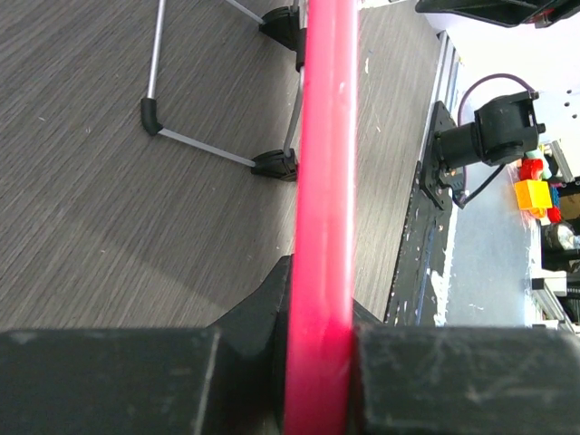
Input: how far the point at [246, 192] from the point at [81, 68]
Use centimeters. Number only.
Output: 14.6
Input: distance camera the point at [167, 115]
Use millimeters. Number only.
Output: 294
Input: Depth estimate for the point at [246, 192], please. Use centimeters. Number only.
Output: 33.4
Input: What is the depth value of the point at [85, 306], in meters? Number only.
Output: 0.232
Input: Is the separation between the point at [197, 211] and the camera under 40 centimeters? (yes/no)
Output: yes
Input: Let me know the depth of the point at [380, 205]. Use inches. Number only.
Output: 18.8
